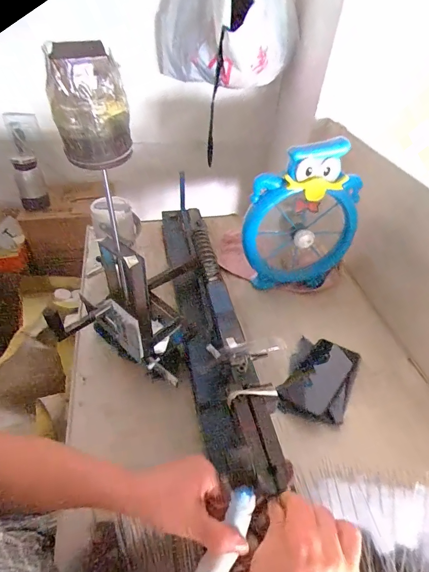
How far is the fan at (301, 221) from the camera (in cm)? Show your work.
Edges: (309, 143), (309, 289)
Actual size ≈ 29.8 cm
Size in pixels = 289 − 143 = 146 px
Focal length ≈ 340 px
Depth = focal length × actual size / size in pixels = 340 × 29.8 / 146 = 69.4 cm
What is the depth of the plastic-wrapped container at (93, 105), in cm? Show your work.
Edges: (73, 41), (105, 170)
Actual size ≈ 11.2 cm
Size in pixels = √((105 − 73)² + (170 − 41)²) = 133 px
Depth = focal length × actual size / size in pixels = 340 × 11.2 / 133 = 28.6 cm
